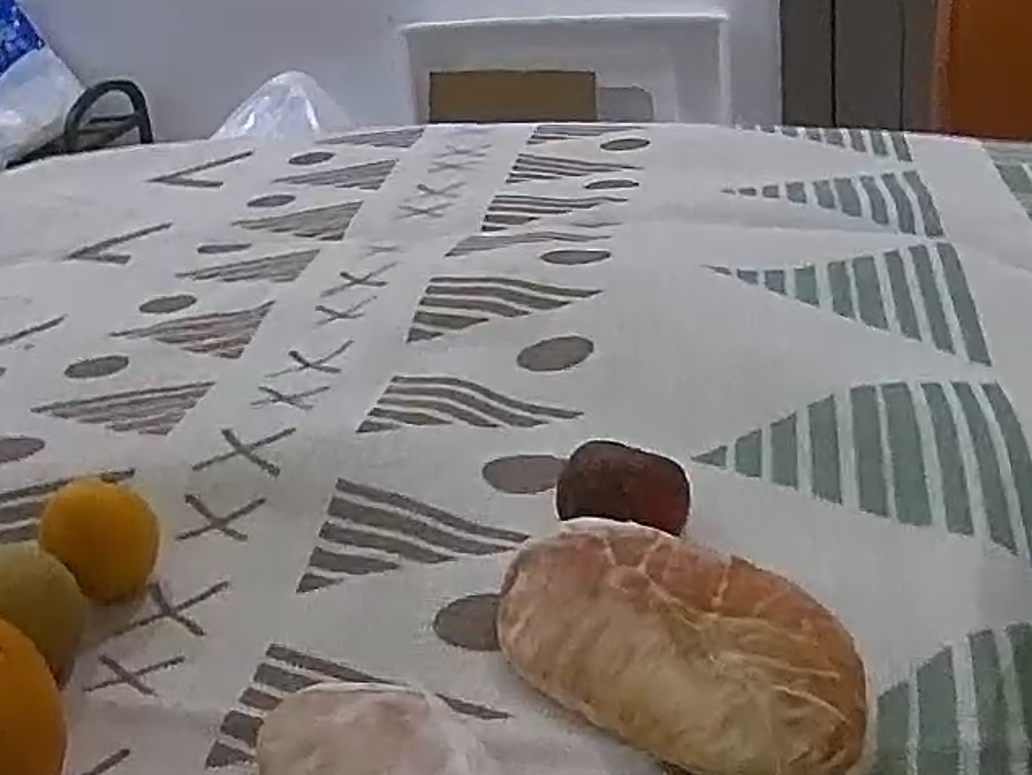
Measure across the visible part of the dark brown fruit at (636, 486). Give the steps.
Real size ≈ 2.5 cm
Endpoints: (560, 477), (689, 493)
Size in pixels = √((689 - 560)² + (493 - 477)²) = 130 px
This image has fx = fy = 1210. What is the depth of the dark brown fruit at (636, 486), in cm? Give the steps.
Depth = focal length · real size / size in pixels = 1210 · 2.5 / 130 = 23.3 cm
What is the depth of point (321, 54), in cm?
171.5
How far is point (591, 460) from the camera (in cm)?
23.0
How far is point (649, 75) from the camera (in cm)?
157.1
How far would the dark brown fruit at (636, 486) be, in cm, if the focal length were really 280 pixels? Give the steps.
Depth = focal length · real size / size in pixels = 280 · 2.5 / 130 = 5.4 cm
